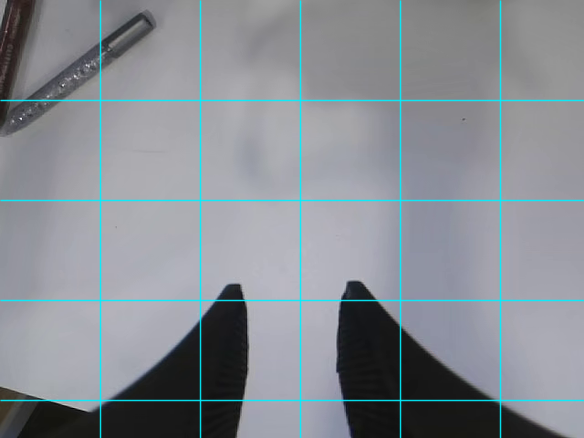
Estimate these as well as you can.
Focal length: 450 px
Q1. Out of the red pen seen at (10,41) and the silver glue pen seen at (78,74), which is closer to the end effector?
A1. The silver glue pen.

